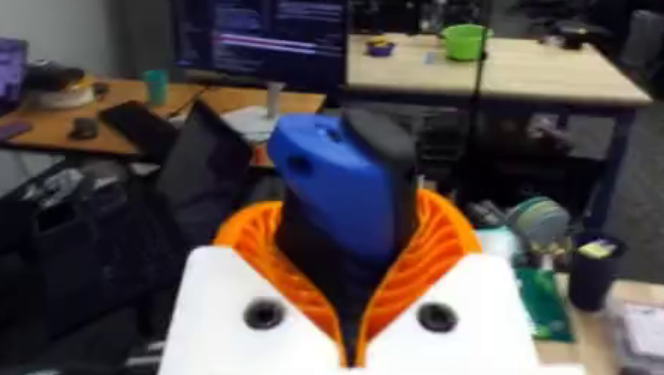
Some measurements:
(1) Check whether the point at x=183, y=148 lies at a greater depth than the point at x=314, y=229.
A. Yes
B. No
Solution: A
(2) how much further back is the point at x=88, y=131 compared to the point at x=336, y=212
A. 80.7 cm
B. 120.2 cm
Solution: B
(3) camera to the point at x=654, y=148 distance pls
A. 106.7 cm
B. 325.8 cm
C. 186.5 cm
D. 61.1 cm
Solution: B
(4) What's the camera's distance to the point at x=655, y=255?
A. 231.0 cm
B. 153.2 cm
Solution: A
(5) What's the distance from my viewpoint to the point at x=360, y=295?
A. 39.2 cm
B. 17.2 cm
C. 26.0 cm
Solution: B
